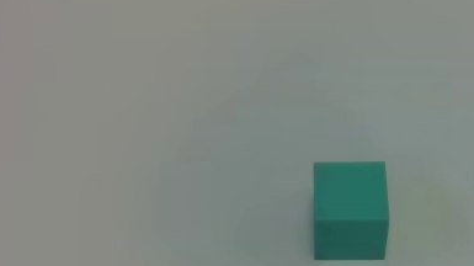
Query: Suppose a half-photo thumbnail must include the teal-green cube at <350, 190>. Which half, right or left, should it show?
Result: Right
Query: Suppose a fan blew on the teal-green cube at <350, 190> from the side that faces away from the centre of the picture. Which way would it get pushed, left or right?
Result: Left
